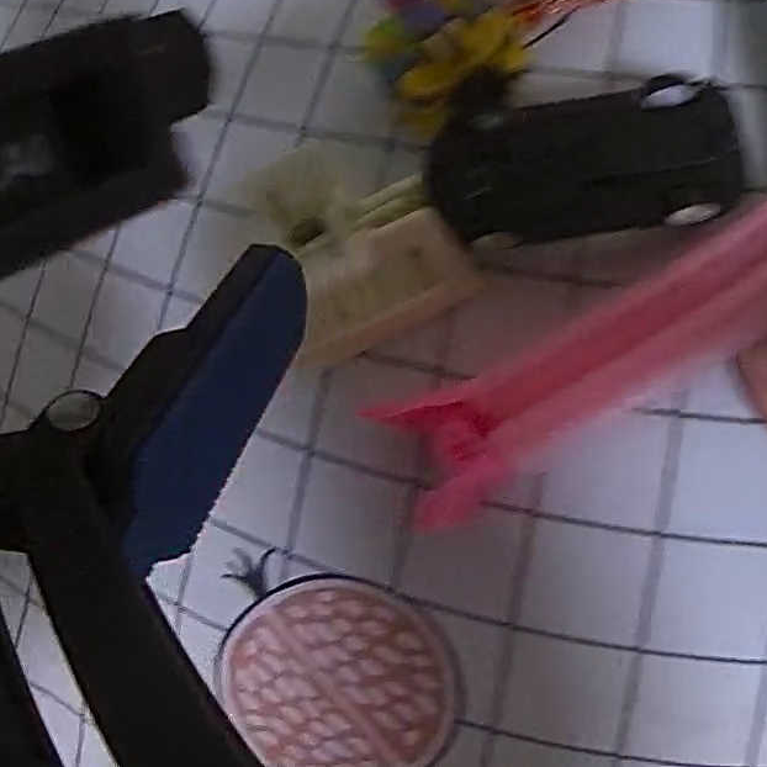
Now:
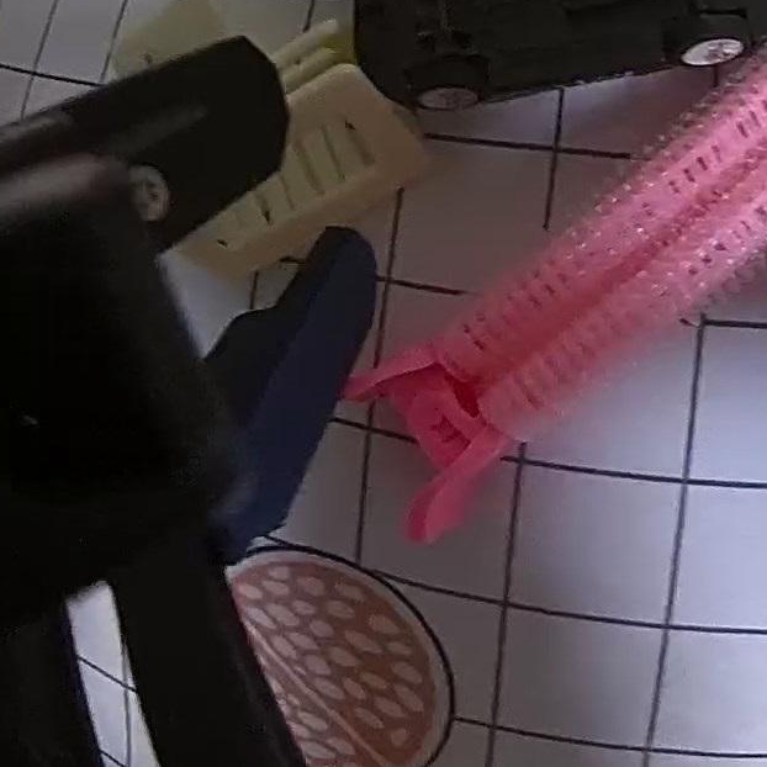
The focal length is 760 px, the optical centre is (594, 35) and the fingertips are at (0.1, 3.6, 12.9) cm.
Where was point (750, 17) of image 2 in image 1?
[722, 189]
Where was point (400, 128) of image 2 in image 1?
[456, 260]
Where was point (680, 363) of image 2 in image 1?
[657, 443]
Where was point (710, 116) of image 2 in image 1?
[687, 258]
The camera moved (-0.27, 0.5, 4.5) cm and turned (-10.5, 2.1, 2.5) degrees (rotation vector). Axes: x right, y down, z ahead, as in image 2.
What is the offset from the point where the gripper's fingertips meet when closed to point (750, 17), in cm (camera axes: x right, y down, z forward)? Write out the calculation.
Match in image 1: (722, 189)
Lens distortion: small
Corrected for the turn = (722, 189) rotated by (10.5, -2.1, -2.5) degrees = (695, 42)
Parallax in x = 695 - 750 = -55 px
Pixels from centre = 695 - 594 = 101 px
Depth = (focal length * move right - pixels from centre * move ahead) / parallax = (760 * (-0.27) - 101 * 4.5) / (-55) = (-205.2 - 454.5) / (-55) = -659.7 / (-55) = 12.0 cm
Right of the camera = (x - centre x) * depth / focal length = (750 - 594) * 12.0 / 760 = 2.5 cm
Down from the camera = (y - centre y) * depth / focal length = (17 - 35) * 12.0 / 760 = -0.3 cm
Offset = (right, down, depth) - fingertips = (2.5, -0.3, 12.0) - (0.1, 3.6, 12.9) = (2.4, -3.9, -0.9) cm
Between the fingers? no
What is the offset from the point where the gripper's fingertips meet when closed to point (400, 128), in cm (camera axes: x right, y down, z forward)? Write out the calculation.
Match in image 1: (456, 260)
Lens distortion: small
Corrected for the turn = (456, 260) rotated by (10.5, -2.1, -2.5) degrees = (439, 122)
Parallax in x = 439 - 400 = 39 px
Pixels from centre = 439 - 594 = -155 px
Depth = (focal length * move right - pixels from centre * move ahead) / parallax = (760 * (-0.27) - (-155) * 4.5) / 39 = (-205.2 - (-697.5)) / 39 = 492.3 / 39 = 12.6 cm
Right of the camera = (x - centre x) * depth / focal length = (400 - 594) * 12.6 / 760 = -3.2 cm
Down from the camera = (y - centre y) * depth / focal length = (128 - 35) * 12.6 / 760 = 1.5 cm
Offset = (right, down, depth) - fingertips = (-3.2, 1.5, 12.6) - (0.1, 3.6, 12.9) = (-3.3, -2.1, -0.3) cm
Between the fingers? no
